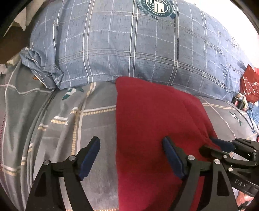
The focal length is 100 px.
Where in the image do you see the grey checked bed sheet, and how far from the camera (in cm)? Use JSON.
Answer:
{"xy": [91, 123], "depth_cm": 18.5}

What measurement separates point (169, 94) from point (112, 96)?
143 millimetres

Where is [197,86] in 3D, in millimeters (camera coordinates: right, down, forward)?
(286, -102, 345)

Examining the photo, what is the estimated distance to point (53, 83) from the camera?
0.267 metres

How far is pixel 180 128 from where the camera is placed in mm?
128

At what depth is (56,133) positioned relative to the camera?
6.30 inches

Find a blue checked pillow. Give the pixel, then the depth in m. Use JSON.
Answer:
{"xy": [126, 48], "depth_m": 0.267}

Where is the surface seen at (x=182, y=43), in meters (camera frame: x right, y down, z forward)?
(0.190, -0.243, 0.268)

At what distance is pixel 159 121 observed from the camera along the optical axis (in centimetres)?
13.0

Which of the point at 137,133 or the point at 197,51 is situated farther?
the point at 197,51

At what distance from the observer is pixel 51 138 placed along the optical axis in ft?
0.488

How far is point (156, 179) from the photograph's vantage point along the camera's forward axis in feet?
0.301

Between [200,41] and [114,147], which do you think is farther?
[200,41]

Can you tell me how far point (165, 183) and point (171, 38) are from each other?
39.0cm

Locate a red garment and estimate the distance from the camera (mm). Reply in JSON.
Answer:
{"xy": [155, 123], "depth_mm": 128}

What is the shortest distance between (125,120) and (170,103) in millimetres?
77

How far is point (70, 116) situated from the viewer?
0.608 feet

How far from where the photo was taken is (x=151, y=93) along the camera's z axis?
163 mm

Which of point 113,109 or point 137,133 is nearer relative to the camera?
point 137,133

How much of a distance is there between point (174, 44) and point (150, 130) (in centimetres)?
32.1
